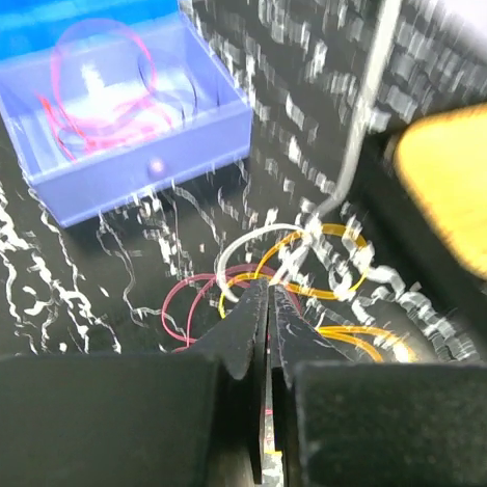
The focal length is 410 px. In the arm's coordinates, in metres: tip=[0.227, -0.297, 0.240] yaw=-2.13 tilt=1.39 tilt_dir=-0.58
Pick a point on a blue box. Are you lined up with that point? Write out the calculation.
Blue box: at (16, 27)
Spot straight below the gripper: (250, 398)
Offset right in the image: about -0.251 m
Offset up in the image: about 0.327 m
Image right, in the arm's axes = (cos(yaw), sin(yaw)) = (cos(-2.13), sin(-2.13)) = (-0.531, -0.848)
Image up, in the arm's axes = (-sin(yaw), cos(yaw)) = (0.848, -0.531)
Move = offset right * image right + offset up * image up = -0.251 * (-0.531, -0.848) + 0.327 * (0.848, -0.531) = (0.411, 0.039) m
Goal = tip + move = (0.227, -0.297) + (0.411, 0.039) = (0.638, -0.258) m
Distance to move = sqrt(0.411^2 + 0.039^2) = 0.413 m
Lined up (within 0.02 m)? 0.413 >= 0.02, so no
